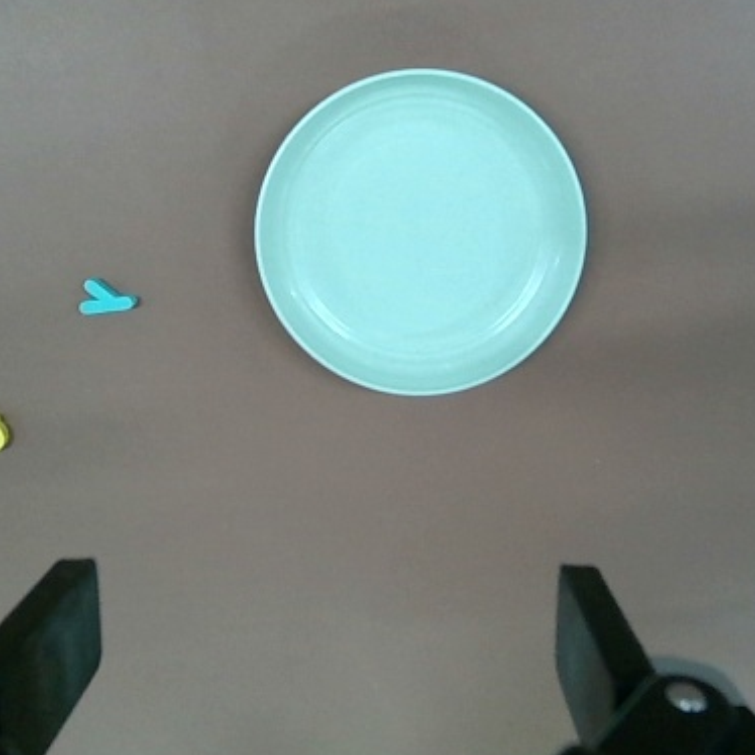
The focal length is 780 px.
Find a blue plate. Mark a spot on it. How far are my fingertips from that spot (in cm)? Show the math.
Where the fingertips would meet: pixel (335, 582), depth ≈ 16.4 cm
Blue plate: pixel (424, 225), depth ≈ 48.7 cm
Forward = object depth - fingertip depth = 48.7 - 16.4 = 32.3 cm
Right of the fingertips ≈ 3.5 cm
Down from the fingertips ≈ -10.5 cm
Total distance = √(forward² + right² + down²) = √(32.3² + 3.5² + (-10.5)²) = 34.1 cm
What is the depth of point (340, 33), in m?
0.463
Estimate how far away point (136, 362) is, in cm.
51.6
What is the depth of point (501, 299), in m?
0.498
